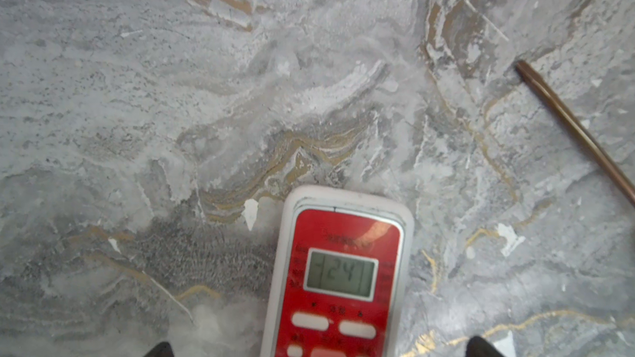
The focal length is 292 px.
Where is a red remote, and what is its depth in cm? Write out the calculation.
Pixel: (335, 327)
Edges: (267, 311), (396, 331)
Size in the image = sqrt((396 - 267)**2 + (331 - 311)**2) = 131 px
Real size ~ 5.3 cm
Depth = focal length * real size / size in the image = 292 * 5.3 / 131 = 11.8 cm
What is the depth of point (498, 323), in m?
0.133
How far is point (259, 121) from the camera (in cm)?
13.2
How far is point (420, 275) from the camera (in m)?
0.133
